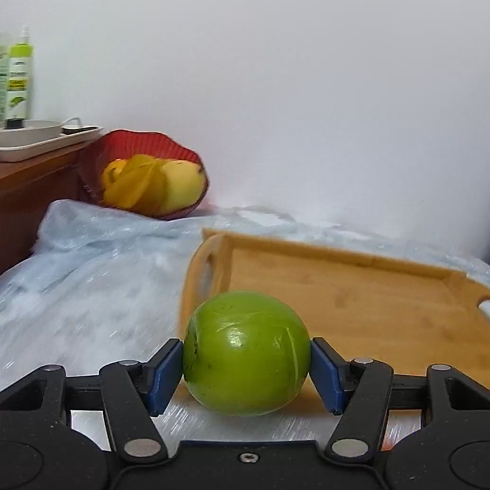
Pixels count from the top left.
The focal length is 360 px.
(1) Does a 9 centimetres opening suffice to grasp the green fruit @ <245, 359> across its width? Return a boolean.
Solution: True
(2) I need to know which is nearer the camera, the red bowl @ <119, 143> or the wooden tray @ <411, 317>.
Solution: wooden tray
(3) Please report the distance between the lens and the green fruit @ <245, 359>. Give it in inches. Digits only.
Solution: 4.8
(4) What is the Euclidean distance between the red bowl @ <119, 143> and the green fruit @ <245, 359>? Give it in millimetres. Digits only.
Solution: 582
